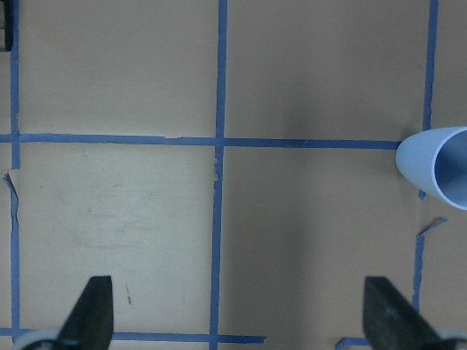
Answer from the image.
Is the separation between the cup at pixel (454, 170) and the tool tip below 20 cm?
no
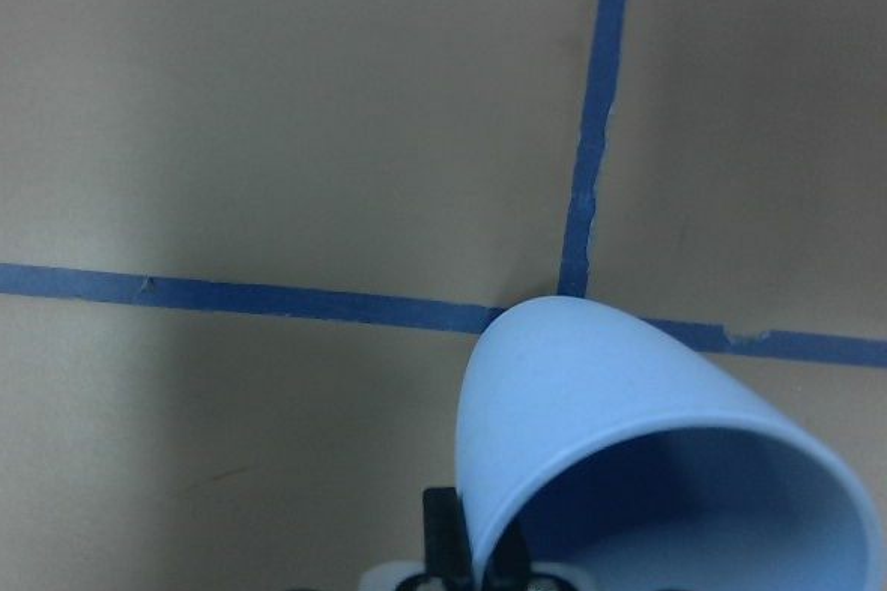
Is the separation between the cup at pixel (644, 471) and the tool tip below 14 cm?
yes
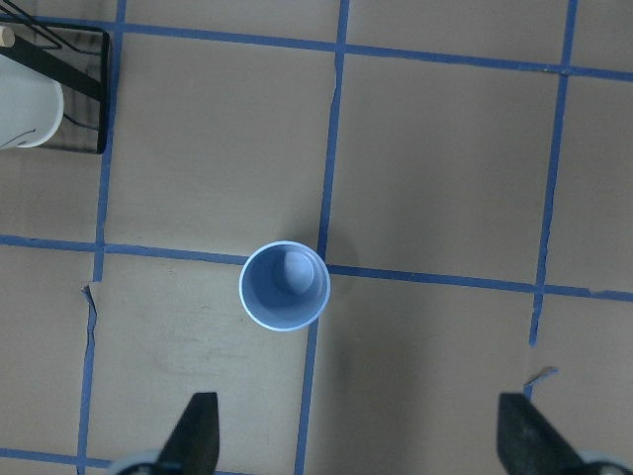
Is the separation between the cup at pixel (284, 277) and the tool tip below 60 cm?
yes
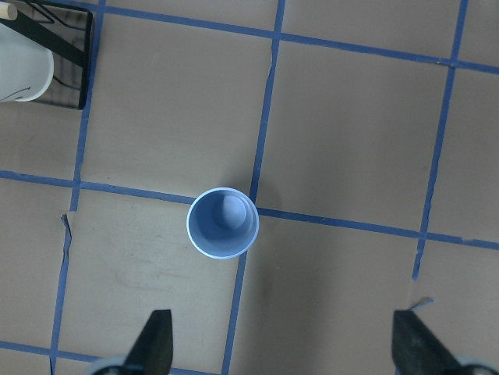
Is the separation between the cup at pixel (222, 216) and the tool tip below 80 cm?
yes
